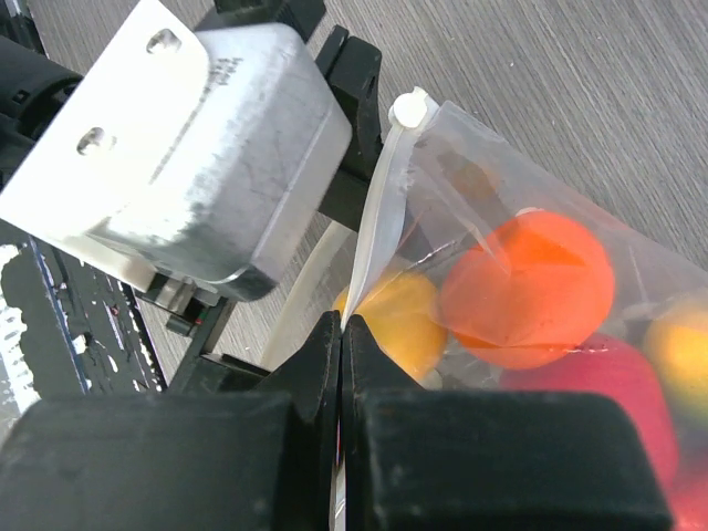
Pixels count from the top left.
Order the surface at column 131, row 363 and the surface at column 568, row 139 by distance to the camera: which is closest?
the surface at column 568, row 139
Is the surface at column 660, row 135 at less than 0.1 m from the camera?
nope
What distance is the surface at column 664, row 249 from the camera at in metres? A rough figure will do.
0.24 m
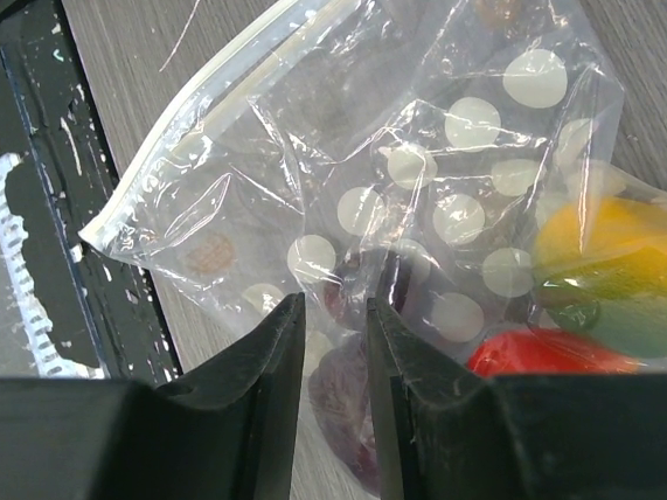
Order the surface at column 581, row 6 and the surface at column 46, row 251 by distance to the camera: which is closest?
the surface at column 581, row 6
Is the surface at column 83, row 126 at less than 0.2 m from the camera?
nope
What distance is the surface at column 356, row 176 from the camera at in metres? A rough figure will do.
0.28 m
